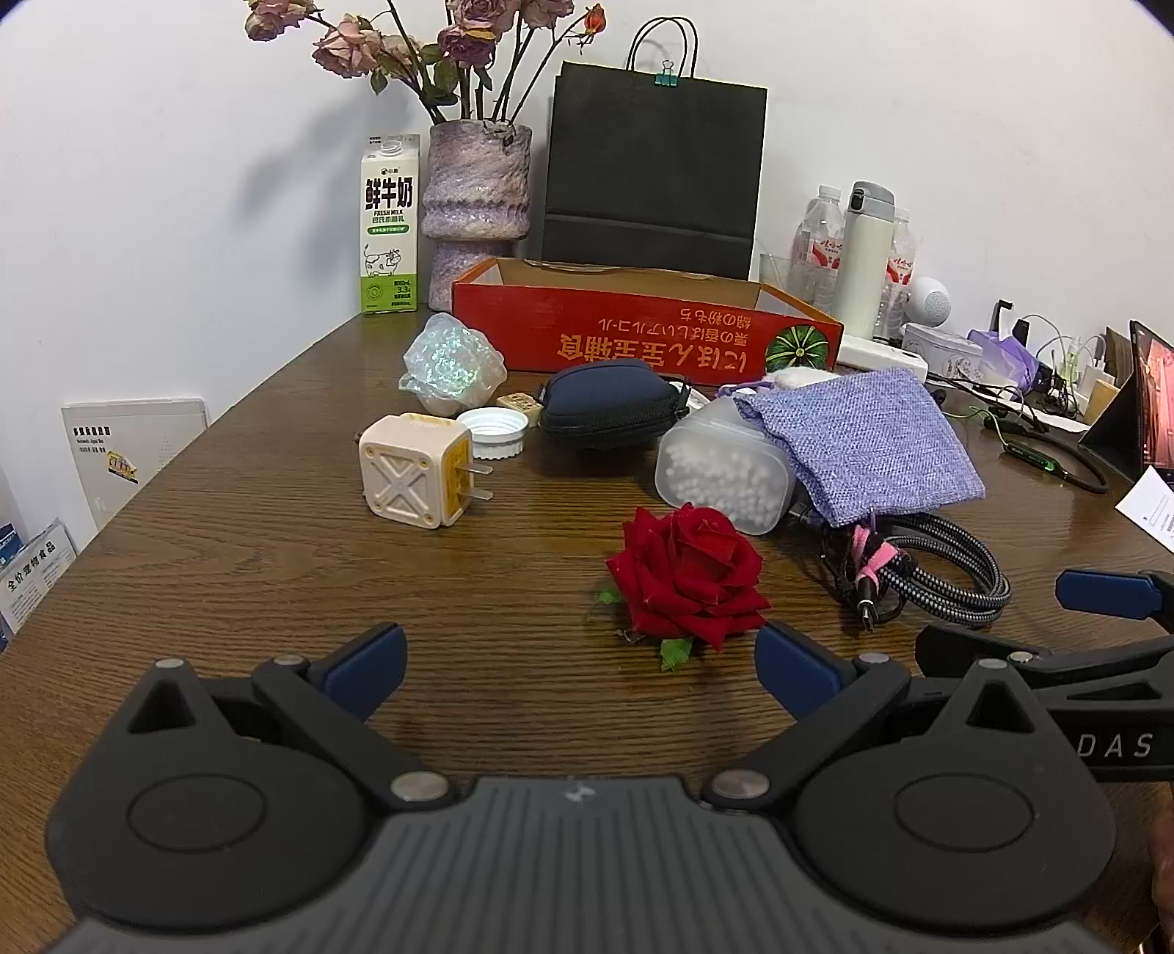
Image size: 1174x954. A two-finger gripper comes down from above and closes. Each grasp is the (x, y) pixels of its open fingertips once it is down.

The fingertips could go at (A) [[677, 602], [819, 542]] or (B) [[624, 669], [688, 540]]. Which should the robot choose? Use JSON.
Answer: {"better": "B", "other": "blocked"}

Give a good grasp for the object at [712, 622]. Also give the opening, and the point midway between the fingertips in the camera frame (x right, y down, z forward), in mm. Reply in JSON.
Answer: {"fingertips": [[579, 639], [768, 575]], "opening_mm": 87, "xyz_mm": [38, 42, 196]}

